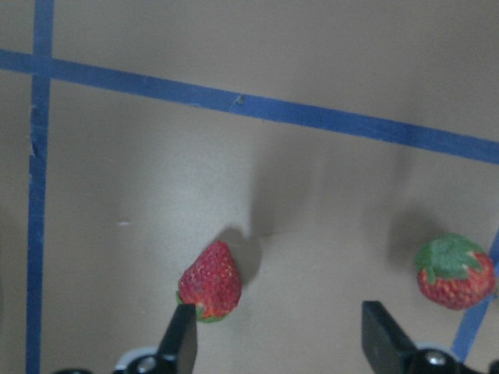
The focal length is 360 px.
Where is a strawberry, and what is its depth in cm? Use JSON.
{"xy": [210, 284], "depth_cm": 17.0}
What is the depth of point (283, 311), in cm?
19.4
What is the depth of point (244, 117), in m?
0.171
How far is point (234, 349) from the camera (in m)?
0.203
